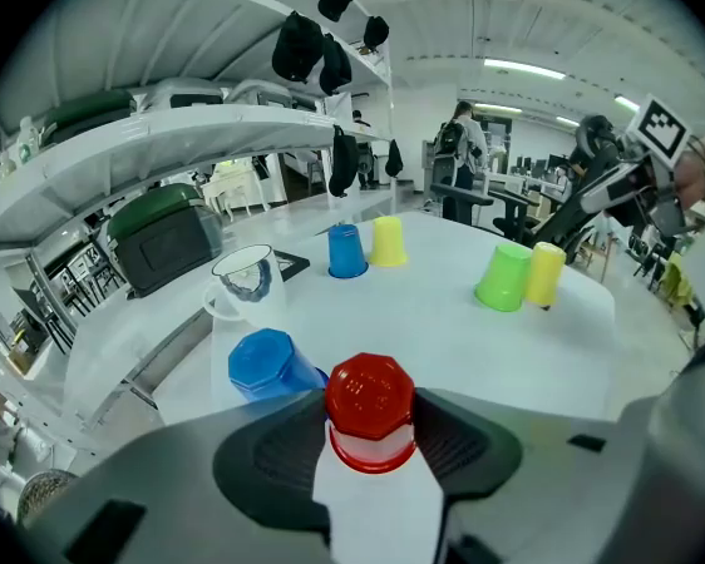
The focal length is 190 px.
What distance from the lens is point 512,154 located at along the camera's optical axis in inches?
141.18

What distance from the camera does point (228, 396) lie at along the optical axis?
161mm

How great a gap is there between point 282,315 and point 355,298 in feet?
0.346

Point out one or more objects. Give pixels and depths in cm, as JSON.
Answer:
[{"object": "blue cup", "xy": [266, 362], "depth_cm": 10.8}, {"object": "red cup", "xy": [371, 397], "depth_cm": 7.8}]

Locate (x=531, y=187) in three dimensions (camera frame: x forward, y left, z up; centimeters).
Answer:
(307.8, -404.7, 230.9)

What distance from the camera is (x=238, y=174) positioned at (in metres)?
2.924

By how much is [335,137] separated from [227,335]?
31.34 inches

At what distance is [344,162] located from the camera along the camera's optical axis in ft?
2.306

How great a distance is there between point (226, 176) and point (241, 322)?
3.856 m

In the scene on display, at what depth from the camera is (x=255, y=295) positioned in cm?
20.8

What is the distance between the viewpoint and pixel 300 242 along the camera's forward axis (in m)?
0.488

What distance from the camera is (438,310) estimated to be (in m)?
0.233

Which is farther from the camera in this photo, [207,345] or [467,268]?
[467,268]

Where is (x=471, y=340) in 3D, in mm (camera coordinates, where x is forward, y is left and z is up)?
(185, -135, -65)

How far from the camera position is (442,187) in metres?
0.621

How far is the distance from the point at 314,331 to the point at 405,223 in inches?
17.00

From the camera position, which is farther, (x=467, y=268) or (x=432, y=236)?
(x=432, y=236)

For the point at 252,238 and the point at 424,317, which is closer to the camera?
the point at 424,317
